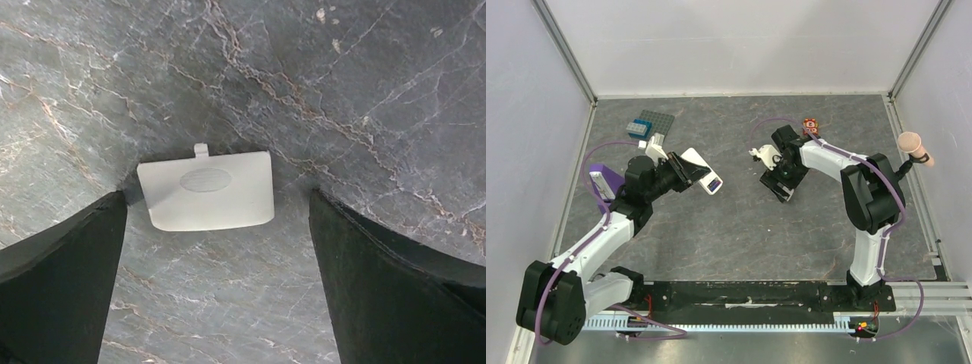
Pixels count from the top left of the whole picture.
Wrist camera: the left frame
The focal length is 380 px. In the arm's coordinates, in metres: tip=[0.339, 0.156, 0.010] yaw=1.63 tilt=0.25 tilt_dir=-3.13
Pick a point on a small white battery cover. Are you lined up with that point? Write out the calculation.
Small white battery cover: pixel (207, 191)
Going straight down, the gripper lands at: (216, 197)
Gap right in the picture ≈ -0.004 m
Gap up in the picture ≈ 0.007 m
Picture right, in the arm's axes = (cos(yaw), sin(yaw)) = (cos(1.63), sin(1.63)) = (-0.059, 0.998)
Picture up, in the arm's axes = (-sin(yaw), cos(yaw)) = (-0.998, -0.059)
Move = gap right * picture right + gap up * picture up = -0.004 * (-0.059, 0.998) + 0.007 * (-0.998, -0.059) = (-0.007, -0.004) m
Target = tip + move = (0.339, 0.156) + (-0.007, -0.004) = (0.332, 0.152) m
Length of the move = sqrt((-0.007)^2 + (-0.004)^2) = 0.008 m
Lined up (within 0.02 m)? 0.008 < 0.02, so yes
